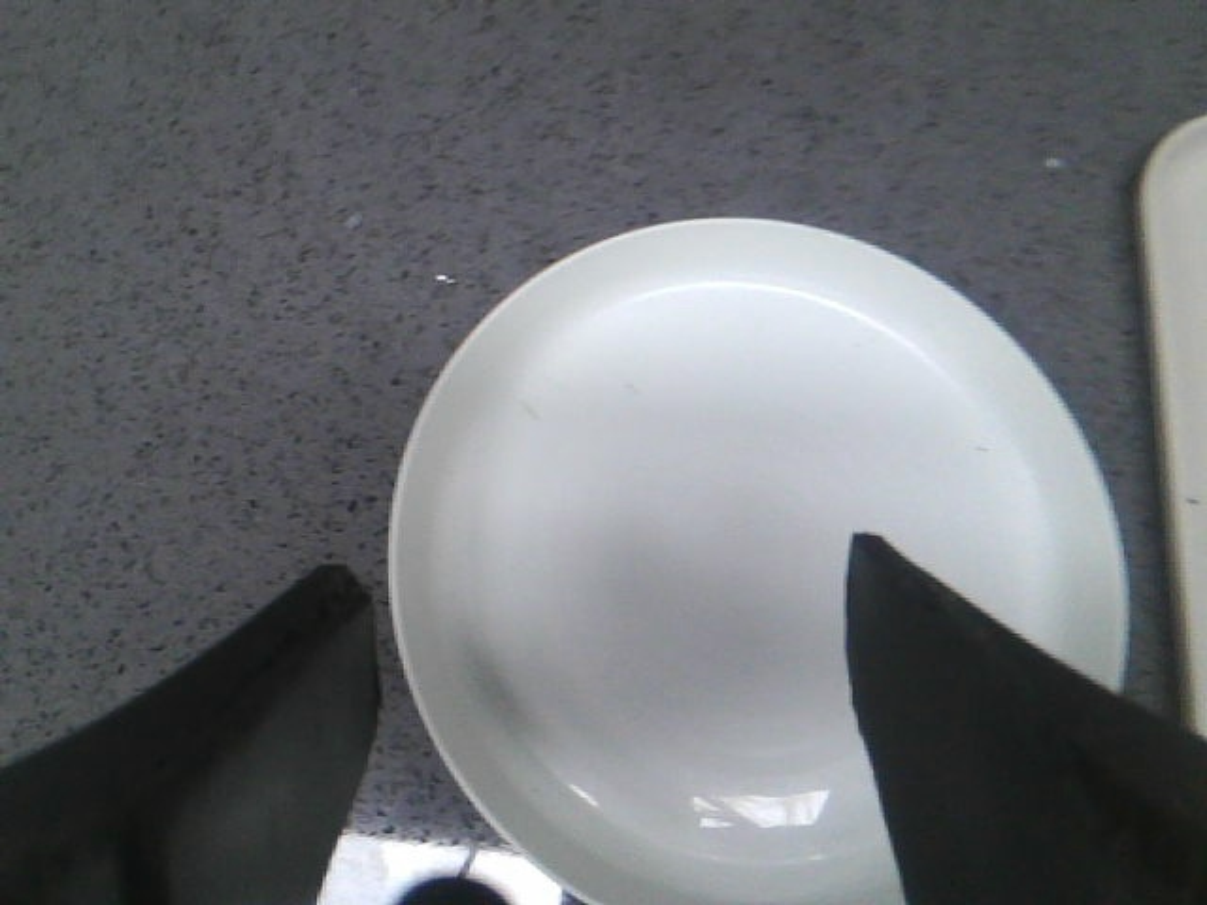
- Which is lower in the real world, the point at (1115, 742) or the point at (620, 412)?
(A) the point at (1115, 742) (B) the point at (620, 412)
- B
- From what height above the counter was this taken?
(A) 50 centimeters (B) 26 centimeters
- B
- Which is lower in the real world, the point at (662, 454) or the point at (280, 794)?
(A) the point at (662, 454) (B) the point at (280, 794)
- A
